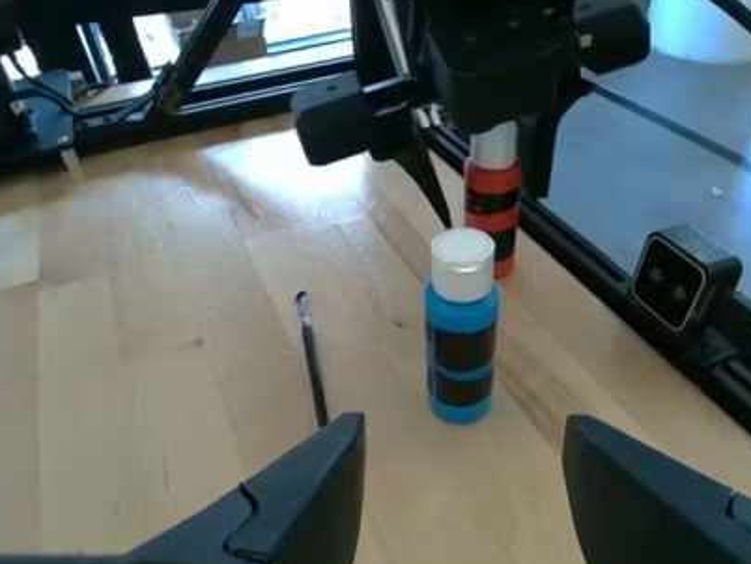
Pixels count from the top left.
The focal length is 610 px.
Input: Report the horizontal and vertical correction that brings the gripper in line with the red bottle at (492,193). Answer in cm. Format: JSON Use signs: + is right and up.
Output: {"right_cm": 4, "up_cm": 1}
Input: How far is the red bottle at (492,193) in front of your fingers, counting only the direction they point, in cm? Format: JSON
Output: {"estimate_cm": 27}
